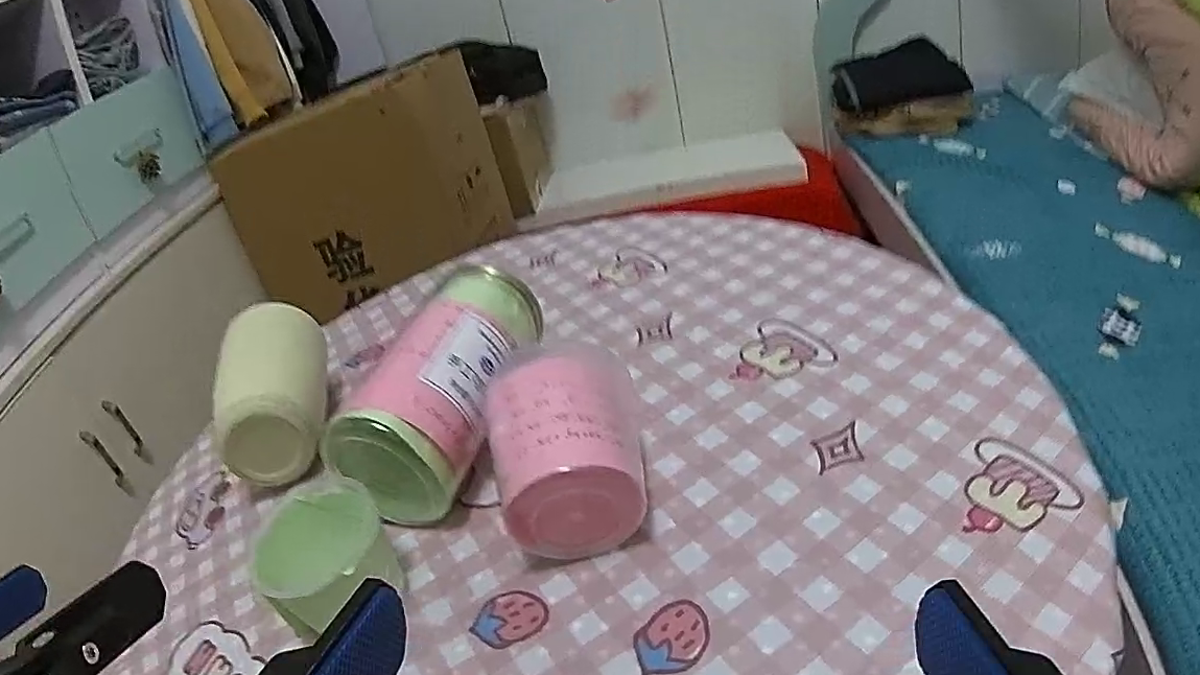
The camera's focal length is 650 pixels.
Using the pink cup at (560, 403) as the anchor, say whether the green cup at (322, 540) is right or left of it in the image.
left

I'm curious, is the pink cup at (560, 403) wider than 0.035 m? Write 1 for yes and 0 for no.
1

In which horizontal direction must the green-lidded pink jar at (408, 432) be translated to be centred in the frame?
right

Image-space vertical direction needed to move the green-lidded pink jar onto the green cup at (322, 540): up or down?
down

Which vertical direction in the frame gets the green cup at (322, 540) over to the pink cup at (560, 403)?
up

